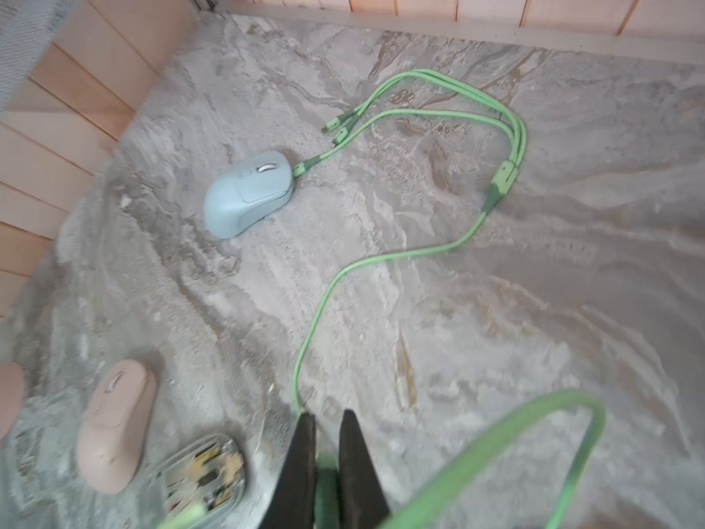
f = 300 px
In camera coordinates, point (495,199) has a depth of 240 mm.
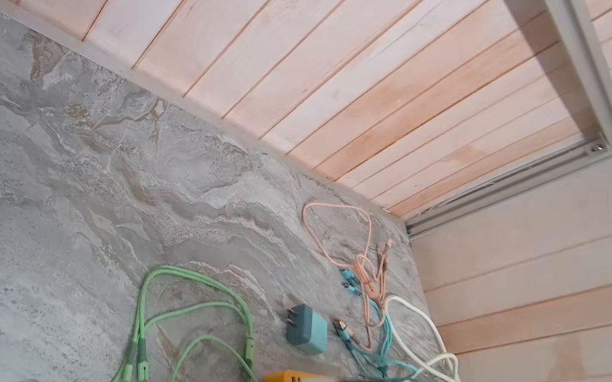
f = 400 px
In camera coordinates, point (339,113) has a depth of 619 mm.
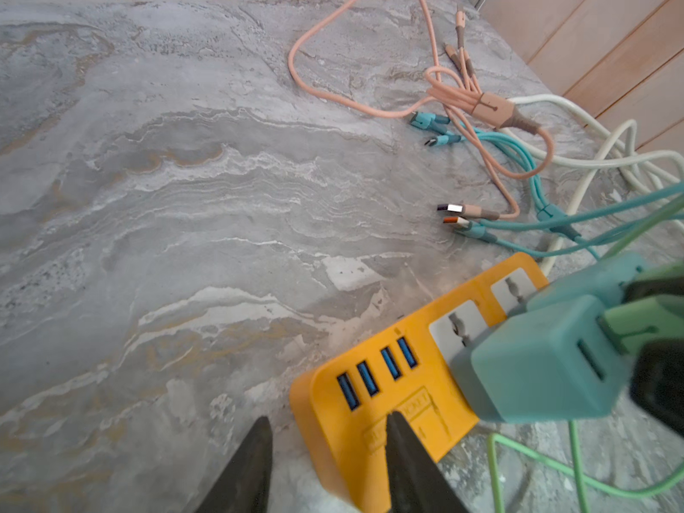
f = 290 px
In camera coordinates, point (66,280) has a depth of 108 mm.
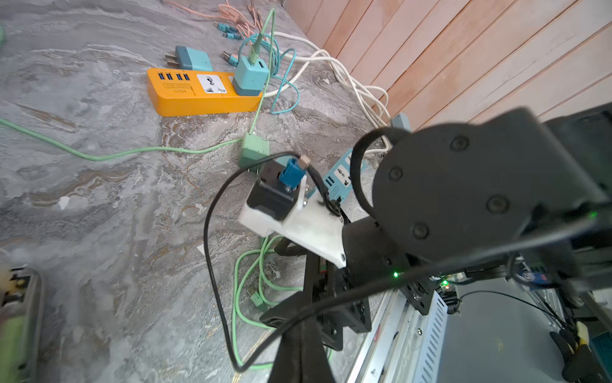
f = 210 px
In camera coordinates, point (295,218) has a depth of 158 mm.
